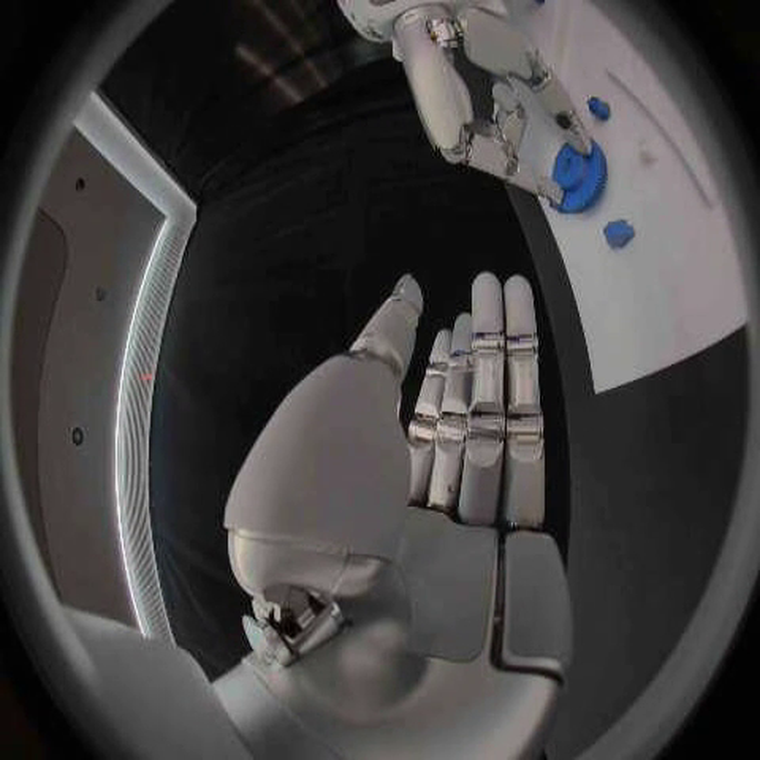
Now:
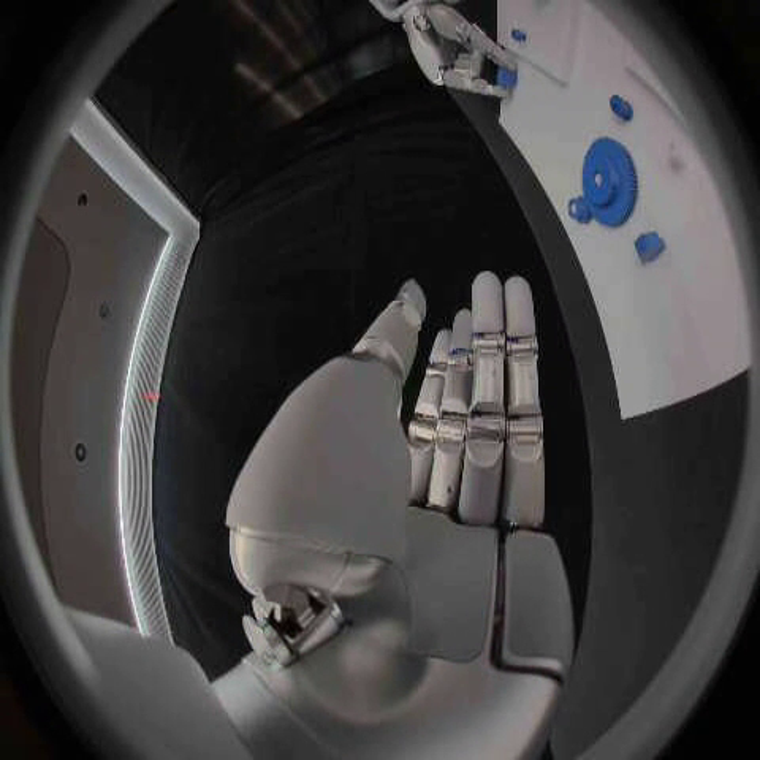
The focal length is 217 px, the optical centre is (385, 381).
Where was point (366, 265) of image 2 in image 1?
[363, 250]
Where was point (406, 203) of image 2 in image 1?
[403, 191]
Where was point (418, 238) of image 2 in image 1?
[414, 225]
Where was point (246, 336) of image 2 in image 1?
[243, 318]
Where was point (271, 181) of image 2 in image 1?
[270, 165]
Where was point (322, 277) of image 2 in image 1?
[319, 261]
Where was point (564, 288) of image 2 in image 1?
[546, 276]
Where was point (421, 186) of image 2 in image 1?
[419, 174]
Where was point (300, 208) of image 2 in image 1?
[298, 192]
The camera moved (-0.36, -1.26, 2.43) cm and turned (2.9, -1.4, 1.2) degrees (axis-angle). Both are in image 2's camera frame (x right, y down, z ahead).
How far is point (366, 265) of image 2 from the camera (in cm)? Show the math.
Same point in image 1: (363, 250)
Lens distortion: too large to triangulate
Depth by eye: about 73.7 cm
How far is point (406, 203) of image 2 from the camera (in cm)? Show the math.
Same point in image 1: (403, 191)
Lens distortion: too large to triangulate
Depth by eye: about 77.1 cm
